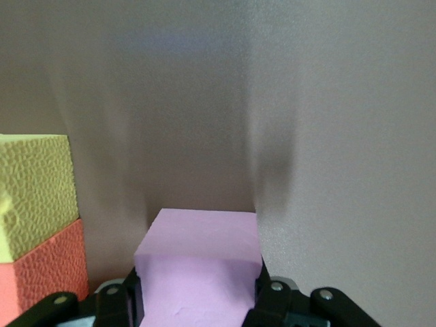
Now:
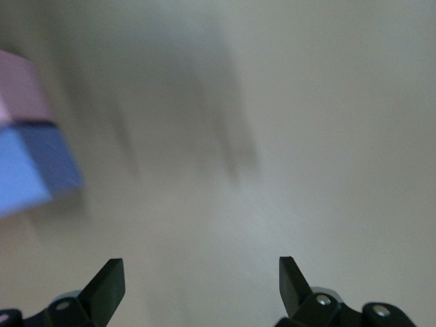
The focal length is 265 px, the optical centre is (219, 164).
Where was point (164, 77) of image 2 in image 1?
[425, 286]
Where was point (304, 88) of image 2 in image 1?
out of view
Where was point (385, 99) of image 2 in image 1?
out of view
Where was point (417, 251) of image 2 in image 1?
out of view
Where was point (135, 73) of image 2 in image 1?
[389, 271]
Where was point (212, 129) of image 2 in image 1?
out of view
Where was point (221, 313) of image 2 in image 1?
out of view
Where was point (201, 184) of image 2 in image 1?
out of view
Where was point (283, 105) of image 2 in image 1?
out of view
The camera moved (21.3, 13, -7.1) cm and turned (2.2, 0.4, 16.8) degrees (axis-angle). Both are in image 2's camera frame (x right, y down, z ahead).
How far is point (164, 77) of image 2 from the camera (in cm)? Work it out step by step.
Same point in image 1: (425, 286)
Lens distortion: small
With the camera's turn undone = (425, 286) rotated by (-2.2, -0.4, -16.8) degrees = (453, 232)
Shift in x = 453 - 164 = 289 px
Pixels from centre = 453 - 219 = 234 px
Depth = (focal length * move right - pixels from centre * move ahead) / shift = (265 * 21.3 - 234 * (-7.1)) / 289 = (5644.5 - (-1661.4)) / 289 = 7305.9 / 289 = 25.3 cm
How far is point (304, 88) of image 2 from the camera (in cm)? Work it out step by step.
Same point in image 1: out of view, so can't triangulate
Depth by eye ~ 25.4 cm
